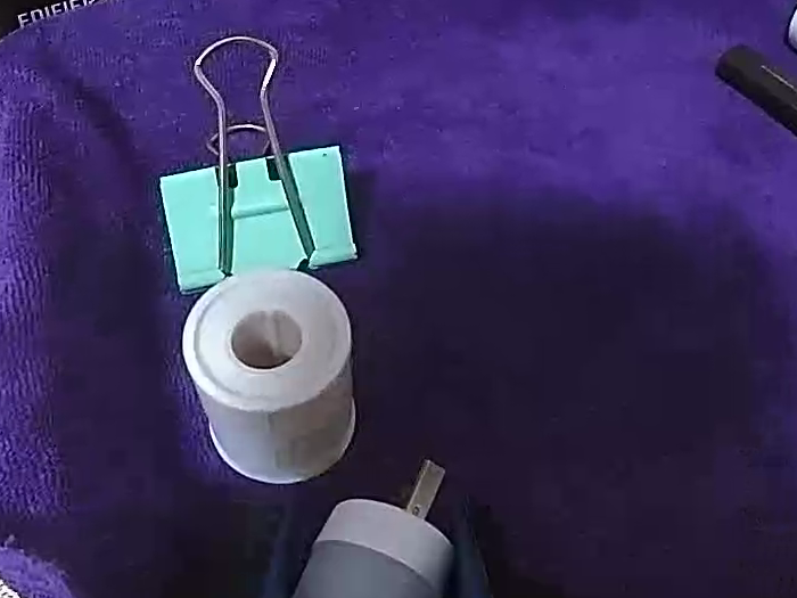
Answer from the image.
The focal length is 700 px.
Starting a slow upward pan at the bottom of the picture, which would a viewer see before the other: the white roll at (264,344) or the teal binder clip?
the white roll
Turning the photo upside down by spinning it 180 degrees, on which side would the teal binder clip appear, left or right?
right
